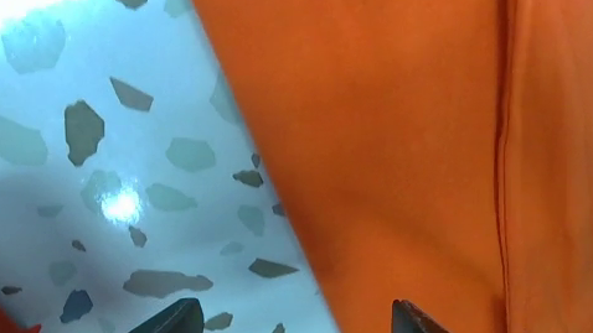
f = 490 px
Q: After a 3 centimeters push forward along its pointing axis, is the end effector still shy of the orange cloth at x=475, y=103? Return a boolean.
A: true
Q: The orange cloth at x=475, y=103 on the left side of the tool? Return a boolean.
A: false
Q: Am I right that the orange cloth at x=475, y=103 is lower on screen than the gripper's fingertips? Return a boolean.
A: false
